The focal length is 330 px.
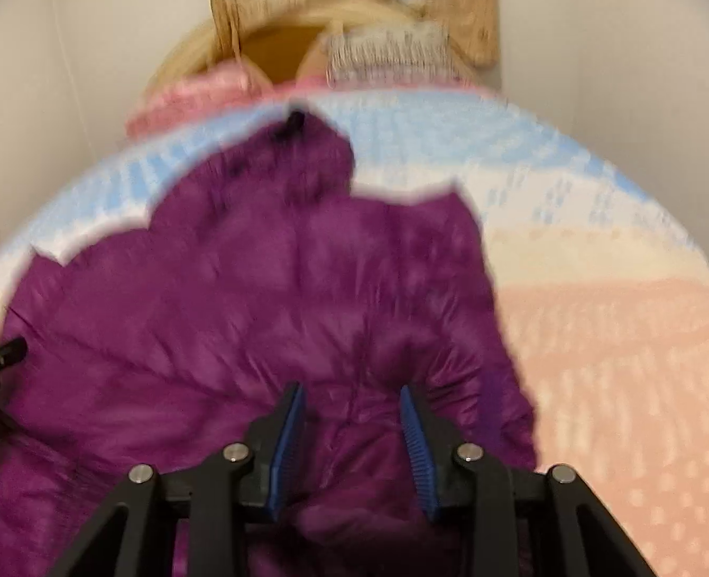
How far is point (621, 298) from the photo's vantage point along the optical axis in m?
0.180

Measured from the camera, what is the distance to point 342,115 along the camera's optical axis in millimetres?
626

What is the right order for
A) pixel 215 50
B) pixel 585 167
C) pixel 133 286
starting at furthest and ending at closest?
pixel 215 50 > pixel 585 167 > pixel 133 286

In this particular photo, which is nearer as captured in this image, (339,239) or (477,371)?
(477,371)

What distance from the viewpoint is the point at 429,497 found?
6.6 centimetres

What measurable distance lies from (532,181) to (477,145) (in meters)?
0.138

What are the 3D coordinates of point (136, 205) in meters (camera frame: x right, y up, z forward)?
(-0.319, 0.128, 0.391)

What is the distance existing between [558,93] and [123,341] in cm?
195.8

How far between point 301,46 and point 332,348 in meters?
1.600

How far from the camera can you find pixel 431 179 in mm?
340

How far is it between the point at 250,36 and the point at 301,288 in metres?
1.617

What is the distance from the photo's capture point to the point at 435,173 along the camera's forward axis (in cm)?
35.1

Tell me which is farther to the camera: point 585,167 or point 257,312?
point 585,167

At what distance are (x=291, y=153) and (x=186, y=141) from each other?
0.508 metres

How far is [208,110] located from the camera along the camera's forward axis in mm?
1026

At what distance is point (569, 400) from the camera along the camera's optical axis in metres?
0.133

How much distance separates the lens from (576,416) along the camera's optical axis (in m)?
0.126

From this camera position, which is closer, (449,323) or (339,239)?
(449,323)

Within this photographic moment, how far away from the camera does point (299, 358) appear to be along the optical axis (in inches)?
5.67

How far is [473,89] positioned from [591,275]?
41.24 inches

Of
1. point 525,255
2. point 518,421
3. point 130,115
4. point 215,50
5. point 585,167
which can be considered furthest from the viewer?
point 215,50

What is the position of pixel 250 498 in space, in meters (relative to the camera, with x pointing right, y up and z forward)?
(-0.024, -0.047, 0.060)

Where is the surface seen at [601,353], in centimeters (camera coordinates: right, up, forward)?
(14.8, -3.6, 15.0)
